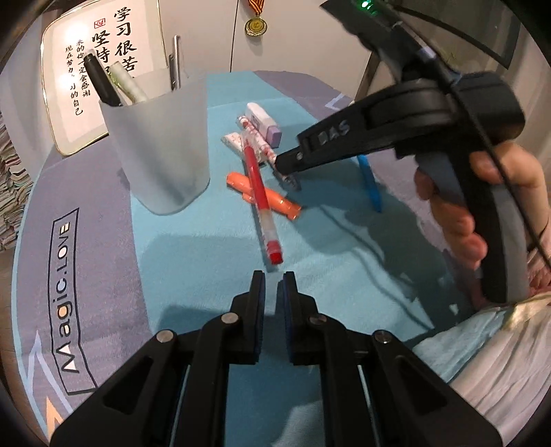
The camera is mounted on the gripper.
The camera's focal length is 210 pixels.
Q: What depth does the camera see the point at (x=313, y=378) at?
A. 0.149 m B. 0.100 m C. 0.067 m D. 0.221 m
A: B. 0.100 m
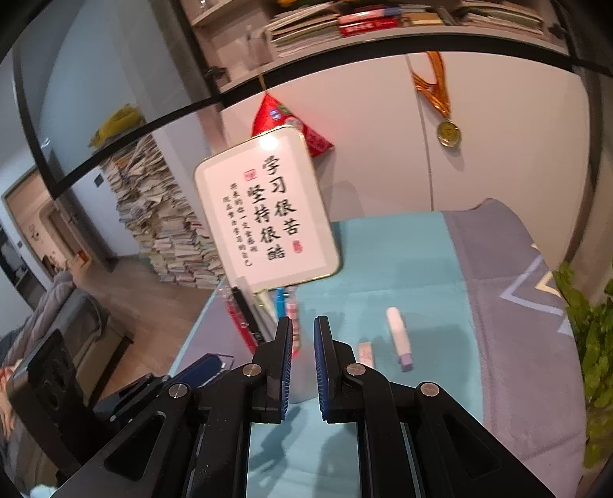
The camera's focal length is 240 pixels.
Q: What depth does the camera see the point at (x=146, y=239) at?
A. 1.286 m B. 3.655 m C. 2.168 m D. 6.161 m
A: A. 1.286 m
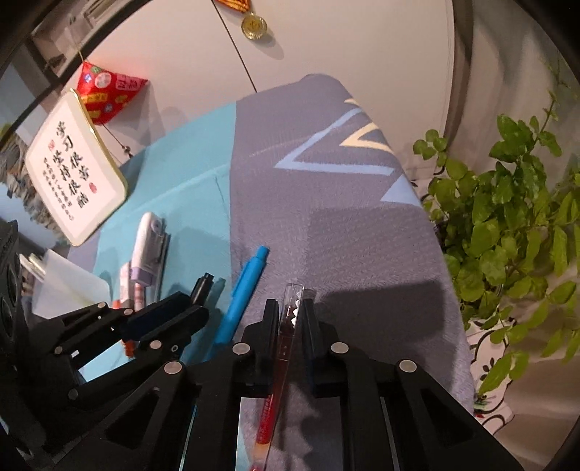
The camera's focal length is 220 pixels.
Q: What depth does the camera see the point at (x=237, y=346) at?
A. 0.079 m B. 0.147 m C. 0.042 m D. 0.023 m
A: A. 0.079 m
